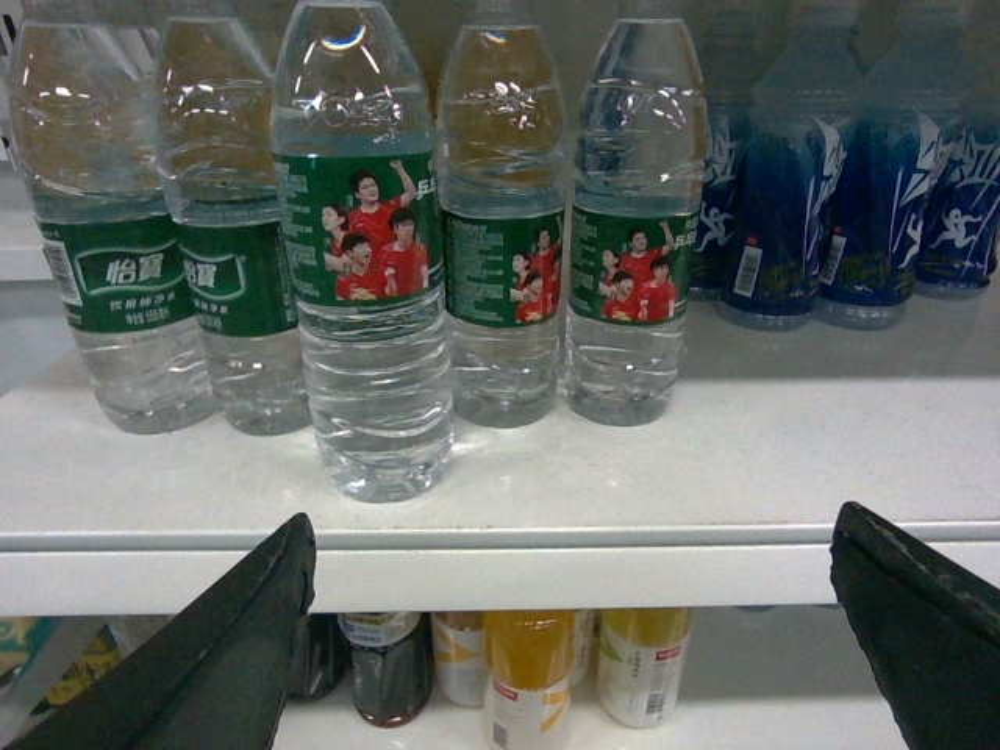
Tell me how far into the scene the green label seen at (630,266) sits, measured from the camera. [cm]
Approximately 29.6cm.

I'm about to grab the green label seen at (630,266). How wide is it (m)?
My estimate is 0.057m.

